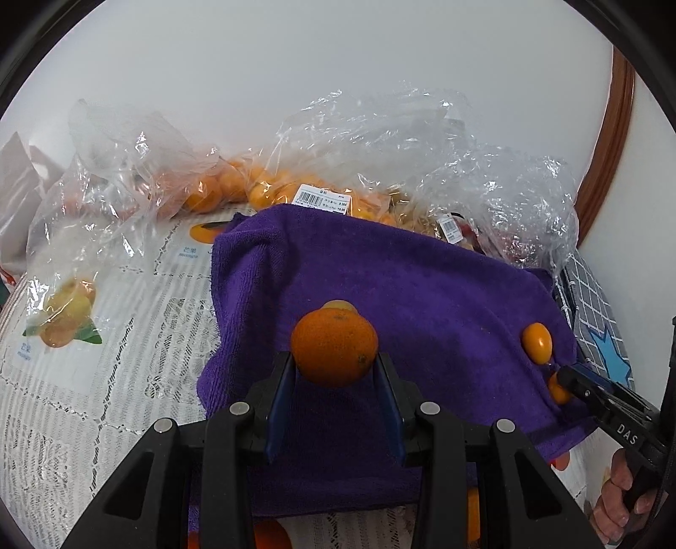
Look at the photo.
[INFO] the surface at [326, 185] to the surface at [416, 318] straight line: 17.0 centimetres.
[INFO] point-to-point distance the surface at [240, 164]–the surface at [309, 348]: 25.4 centimetres.
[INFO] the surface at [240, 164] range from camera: 26.4 centimetres.
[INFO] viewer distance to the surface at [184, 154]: 19.7 centimetres.
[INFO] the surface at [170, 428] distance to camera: 6.2 centimetres.
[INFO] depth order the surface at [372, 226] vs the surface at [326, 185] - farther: The surface at [326, 185].
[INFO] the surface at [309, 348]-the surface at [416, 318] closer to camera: The surface at [309, 348].
